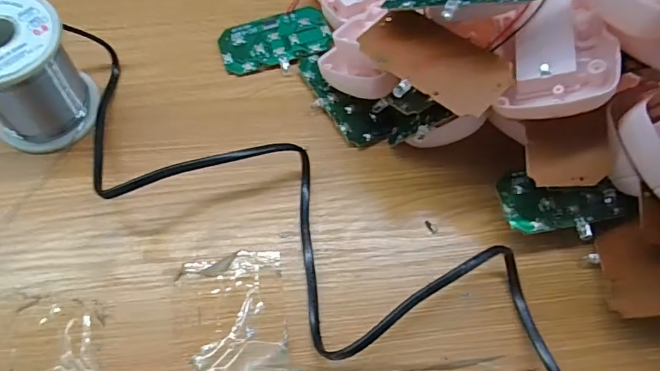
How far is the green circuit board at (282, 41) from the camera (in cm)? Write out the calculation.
Edge pixels: (221, 58), (330, 27)
True span ≈ 7.6 cm
Span in pixels = √((330 - 221)² + (58 - 27)²) = 113 px
Focal length ≈ 470 px
Distance = focal length × true span / span in pixels = 470 × 7.6 / 113 = 31.6 cm
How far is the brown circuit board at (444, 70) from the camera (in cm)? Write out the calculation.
Edge pixels: (377, 21), (499, 97)
True span ≈ 7.1 cm
Span in pixels = √((499 - 377)² + (97 - 21)²) = 144 px
Distance = focal length × true span / span in pixels = 470 × 7.1 / 144 = 23.2 cm
